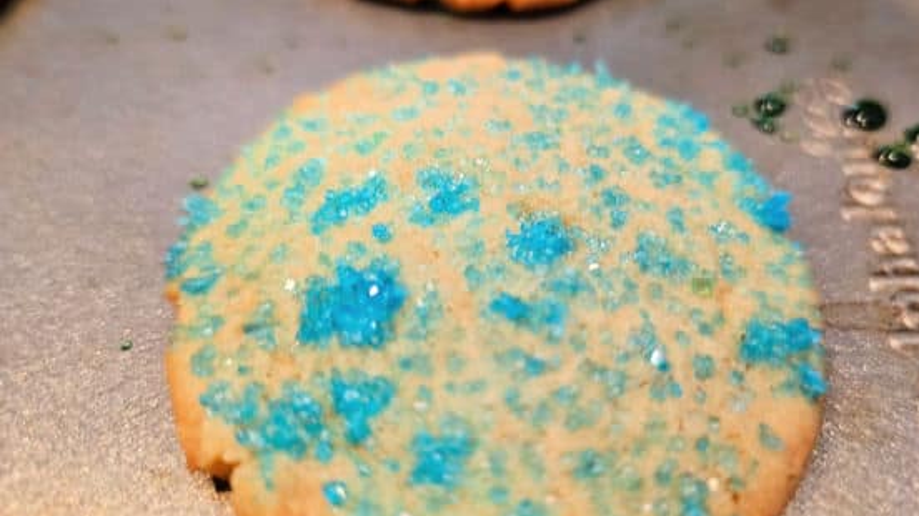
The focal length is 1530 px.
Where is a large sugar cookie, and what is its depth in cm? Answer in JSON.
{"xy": [498, 345], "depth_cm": 14.8}
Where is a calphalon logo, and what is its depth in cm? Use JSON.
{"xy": [908, 270], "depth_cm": 16.8}
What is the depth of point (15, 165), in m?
0.178
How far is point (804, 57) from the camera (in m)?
0.194
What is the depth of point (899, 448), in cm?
15.4
